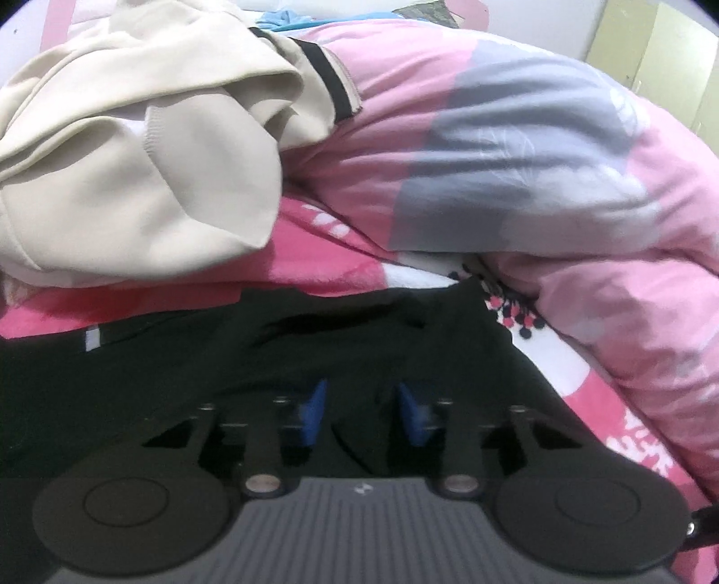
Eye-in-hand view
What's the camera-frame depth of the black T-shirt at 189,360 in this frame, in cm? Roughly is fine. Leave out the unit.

13

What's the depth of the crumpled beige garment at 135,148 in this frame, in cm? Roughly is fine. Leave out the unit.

12

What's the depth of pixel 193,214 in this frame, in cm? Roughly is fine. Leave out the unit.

15

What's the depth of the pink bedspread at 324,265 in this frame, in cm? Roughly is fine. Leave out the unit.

22

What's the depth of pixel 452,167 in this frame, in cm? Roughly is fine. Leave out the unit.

20

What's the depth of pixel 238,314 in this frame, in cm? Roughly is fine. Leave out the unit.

15

